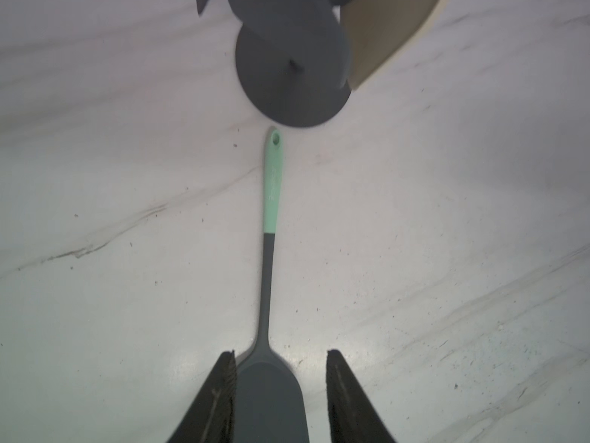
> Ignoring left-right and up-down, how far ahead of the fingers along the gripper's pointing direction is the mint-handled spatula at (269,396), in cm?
About 9.0 centimeters
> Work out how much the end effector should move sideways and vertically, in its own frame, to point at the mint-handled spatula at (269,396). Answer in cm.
Left: 0.9 centimeters and down: 17.9 centimeters
